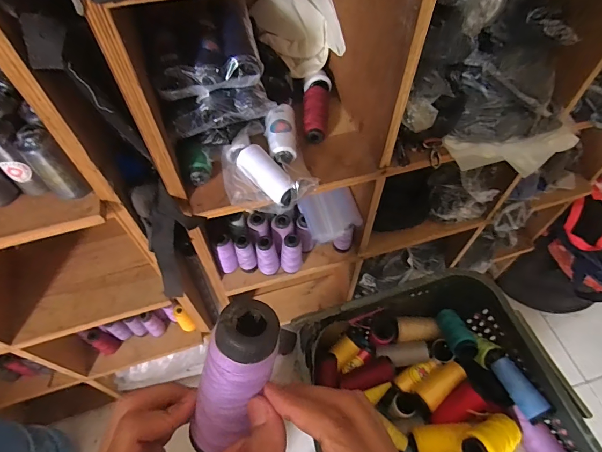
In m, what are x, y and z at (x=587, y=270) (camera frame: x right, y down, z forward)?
(0.866, 0.135, 1.107)

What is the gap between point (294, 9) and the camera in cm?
63.5

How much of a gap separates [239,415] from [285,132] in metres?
0.48

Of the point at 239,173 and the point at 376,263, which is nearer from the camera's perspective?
the point at 239,173

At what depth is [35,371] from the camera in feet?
3.19

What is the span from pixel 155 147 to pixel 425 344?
0.62 metres

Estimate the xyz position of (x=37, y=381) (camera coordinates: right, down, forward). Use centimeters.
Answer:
(-72.5, 42.9, 100.8)

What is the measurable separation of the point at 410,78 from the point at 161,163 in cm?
35.5

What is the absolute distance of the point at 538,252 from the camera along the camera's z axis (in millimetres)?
1211

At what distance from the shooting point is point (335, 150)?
65.0 cm

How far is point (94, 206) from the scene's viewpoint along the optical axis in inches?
20.74

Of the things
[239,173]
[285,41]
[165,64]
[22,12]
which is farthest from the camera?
[285,41]

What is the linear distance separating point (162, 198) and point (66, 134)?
0.549 ft

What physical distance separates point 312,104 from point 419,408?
60.4cm

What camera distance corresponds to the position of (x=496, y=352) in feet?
2.17

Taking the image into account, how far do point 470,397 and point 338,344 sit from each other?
0.828 feet

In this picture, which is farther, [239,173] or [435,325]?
[435,325]

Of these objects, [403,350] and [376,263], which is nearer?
[403,350]

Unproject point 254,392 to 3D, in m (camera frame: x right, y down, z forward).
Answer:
(-0.025, 0.089, 0.196)

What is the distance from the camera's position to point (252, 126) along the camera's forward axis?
23.94 inches

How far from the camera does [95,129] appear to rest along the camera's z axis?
0.46 meters

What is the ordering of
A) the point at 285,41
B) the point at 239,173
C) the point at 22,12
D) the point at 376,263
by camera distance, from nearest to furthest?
the point at 22,12, the point at 239,173, the point at 285,41, the point at 376,263

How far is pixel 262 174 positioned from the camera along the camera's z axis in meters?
0.56
